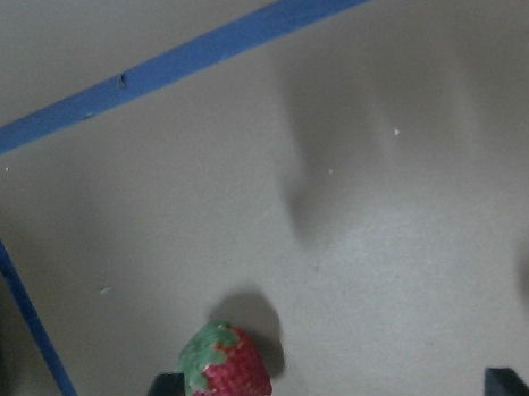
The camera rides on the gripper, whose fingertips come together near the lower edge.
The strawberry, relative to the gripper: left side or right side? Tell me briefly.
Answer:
Left, as far as I can tell.
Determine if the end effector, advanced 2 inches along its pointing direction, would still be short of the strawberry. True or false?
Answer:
False
